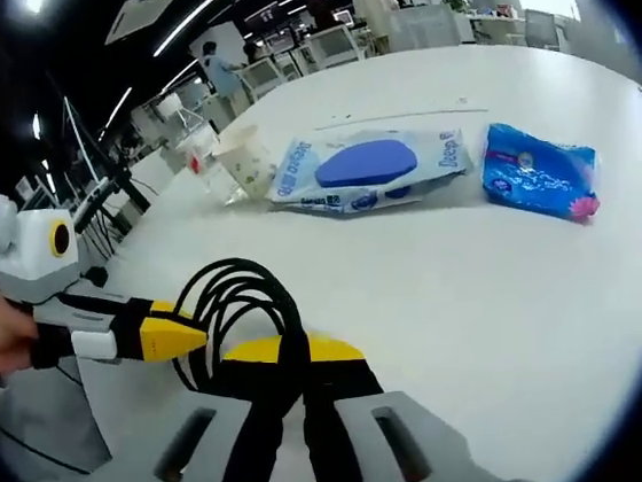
(1) Width across the paper cup at x=241, y=153, please. I need it in mm.
Solution: 52 mm
(2) Say the depth of the paper cup at x=241, y=153. I need it in mm.
Solution: 259 mm
